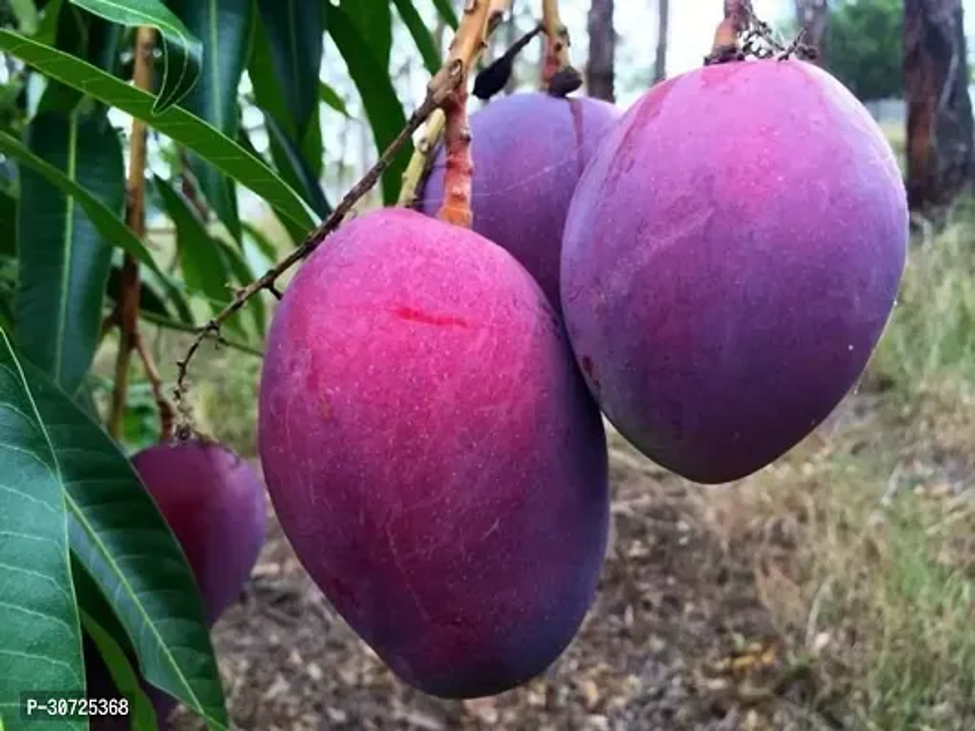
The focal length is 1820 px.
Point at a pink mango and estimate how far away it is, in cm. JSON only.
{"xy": [435, 454], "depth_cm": 45.2}
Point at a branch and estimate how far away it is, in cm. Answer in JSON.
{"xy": [137, 229], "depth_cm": 68.7}
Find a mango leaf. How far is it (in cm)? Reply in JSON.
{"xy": [66, 245], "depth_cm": 65.9}
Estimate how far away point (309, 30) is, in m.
0.698
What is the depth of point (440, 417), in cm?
45.3
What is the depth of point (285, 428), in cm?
46.8
